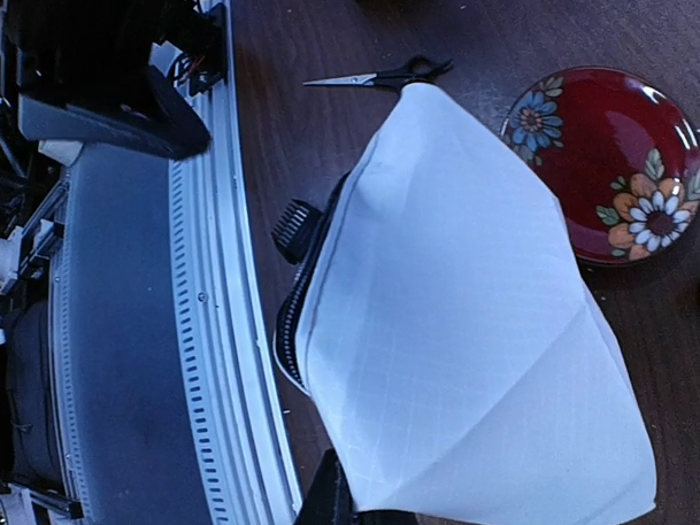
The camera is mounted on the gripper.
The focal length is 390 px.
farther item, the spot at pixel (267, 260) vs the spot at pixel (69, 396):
The spot at pixel (69, 396)
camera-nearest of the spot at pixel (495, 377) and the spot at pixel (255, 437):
The spot at pixel (495, 377)
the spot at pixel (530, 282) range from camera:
0.09 m
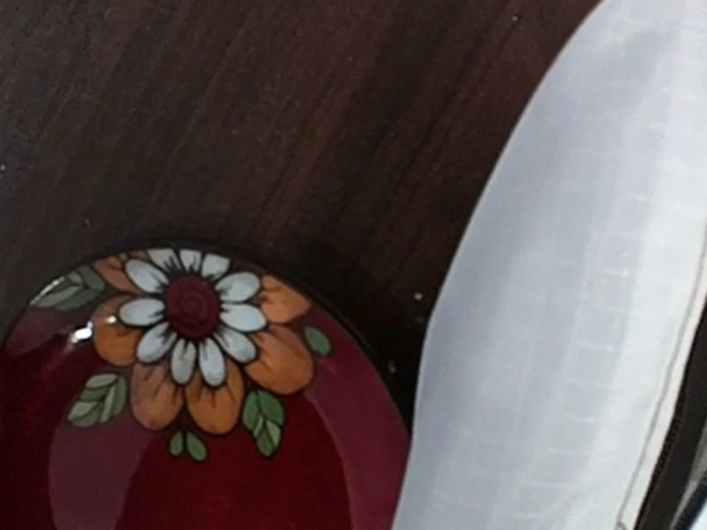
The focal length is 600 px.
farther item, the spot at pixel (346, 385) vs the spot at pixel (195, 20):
The spot at pixel (195, 20)
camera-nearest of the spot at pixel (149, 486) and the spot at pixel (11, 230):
The spot at pixel (149, 486)
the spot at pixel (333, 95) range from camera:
0.19 m
